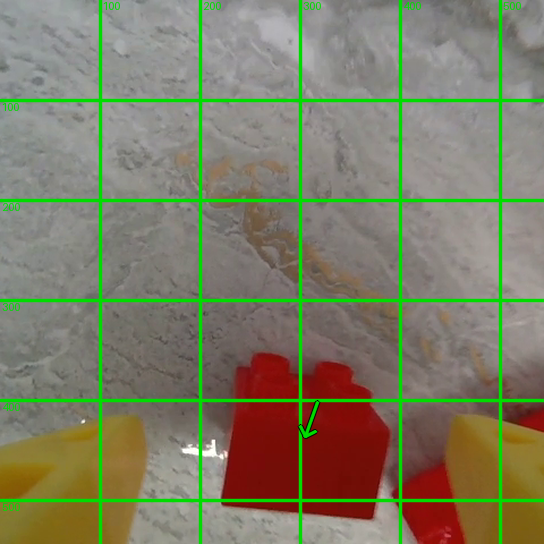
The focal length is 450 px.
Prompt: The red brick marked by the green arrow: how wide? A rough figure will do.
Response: Close to 3 cm.

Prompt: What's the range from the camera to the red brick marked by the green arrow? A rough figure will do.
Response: I'd say 9 cm.

